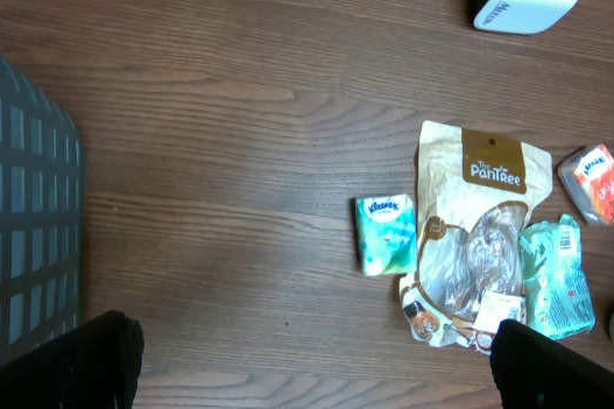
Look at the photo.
Would moving right or moving left take the gripper away from the teal packet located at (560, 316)? Answer in JSON.
=> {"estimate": "left"}
In the photo, does the white barcode scanner sit to the right or to the left of the fingertips? Answer in JSON.
=> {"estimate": "right"}
Where is the white barcode scanner vertically in the frame compared to the teal packet, up or down? Answer in JSON.
=> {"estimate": "up"}
would the gripper's fingertips end up short of the teal packet after going 300 mm forward? Answer in JSON.
=> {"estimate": false}
